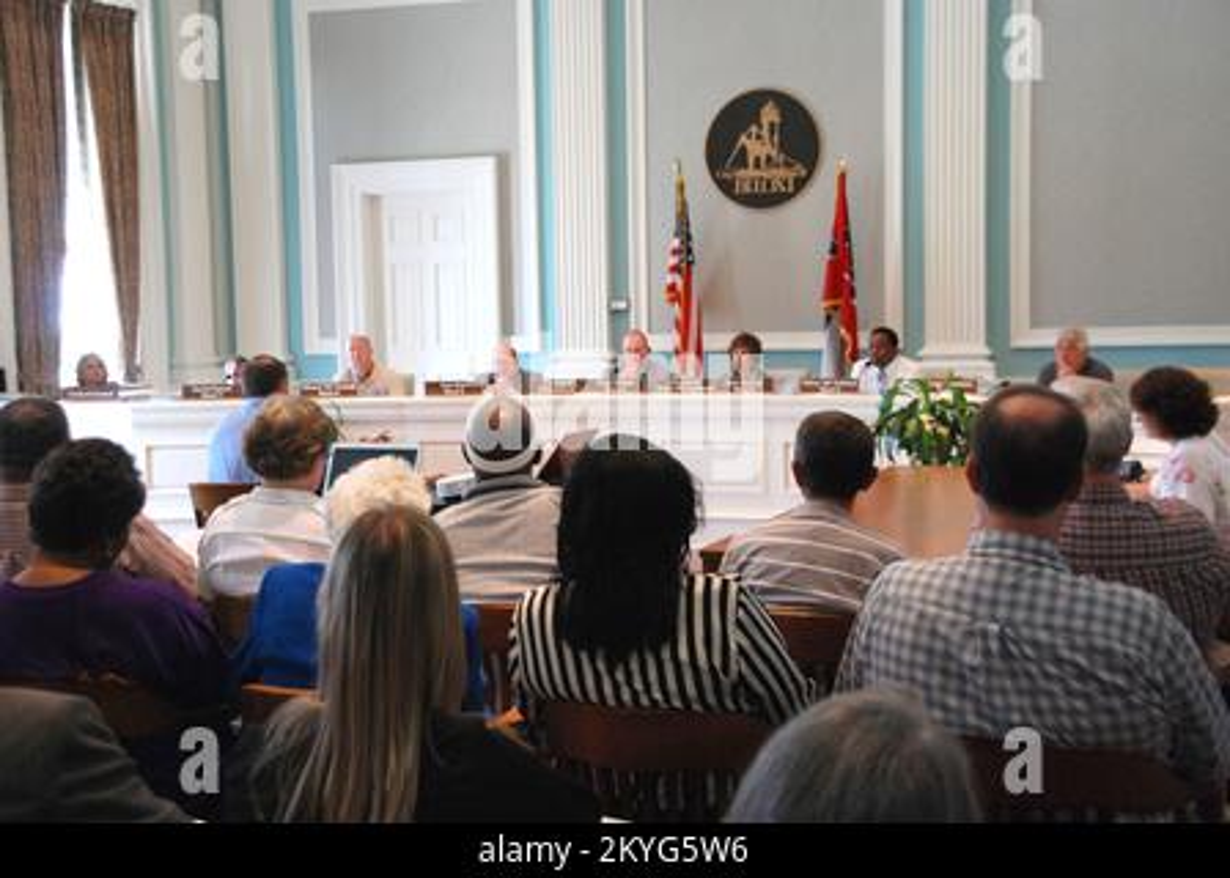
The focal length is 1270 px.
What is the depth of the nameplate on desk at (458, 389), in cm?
673.8
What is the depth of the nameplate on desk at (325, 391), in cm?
691.0
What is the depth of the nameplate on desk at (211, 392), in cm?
683.2
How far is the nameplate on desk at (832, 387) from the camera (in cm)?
639.8
